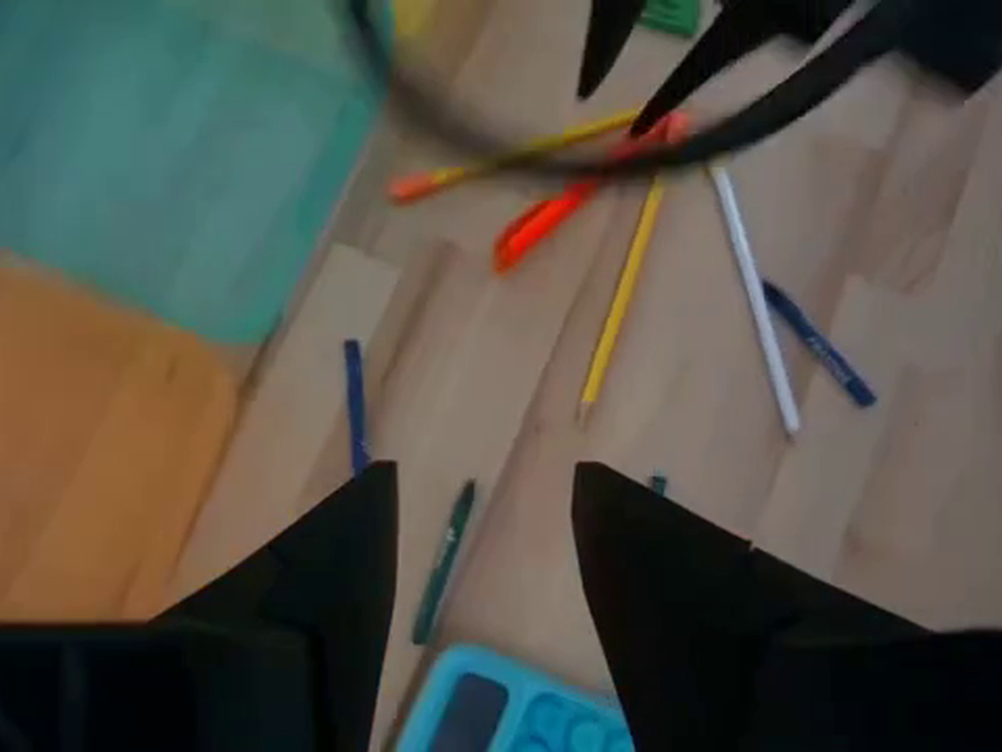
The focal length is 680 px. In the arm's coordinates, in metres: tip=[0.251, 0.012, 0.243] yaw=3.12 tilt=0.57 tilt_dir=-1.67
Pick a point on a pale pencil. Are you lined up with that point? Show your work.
Pale pencil: pixel (752, 283)
Going straight down, the gripper lands at: (433, 523)
Offset right in the picture: about 0.177 m
Offset up in the picture: about 0.132 m
Picture right, in the arm's axes = (cos(yaw), sin(yaw)) = (cos(3.12), sin(3.12)) = (-1.000, 0.022)
Picture up, in the arm's axes = (-sin(yaw), cos(yaw)) = (-0.022, -1.000)
Move = offset right * picture right + offset up * picture up = 0.177 * (-1.000, 0.022) + 0.132 * (-0.022, -1.000) = (-0.180, -0.128) m
Goal = tip + move = (0.251, 0.012) + (-0.180, -0.128) = (0.071, -0.116) m
Distance to move = sqrt((-0.180)^2 + (-0.128)^2) = 0.221 m
Lined up (within 0.02 m)? 0.221 >= 0.02, so no
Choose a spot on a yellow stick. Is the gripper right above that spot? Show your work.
Yellow stick: pixel (635, 253)
Going straight down, the gripper lands at: (433, 523)
Offset right in the picture: about 0.113 m
Offset up in the picture: about 0.147 m
Picture right, in the arm's axes = (cos(yaw), sin(yaw)) = (cos(3.12), sin(3.12)) = (-1.000, 0.022)
Picture up, in the arm's axes = (-sin(yaw), cos(yaw)) = (-0.022, -1.000)
Move = offset right * picture right + offset up * picture up = 0.113 * (-1.000, 0.022) + 0.147 * (-0.022, -1.000) = (-0.116, -0.145) m
Goal = tip + move = (0.251, 0.012) + (-0.116, -0.145) = (0.135, -0.133) m
Distance to move = sqrt((-0.116)^2 + (-0.145)^2) = 0.186 m
Lined up (within 0.02 m)? 0.186 >= 0.02, so no
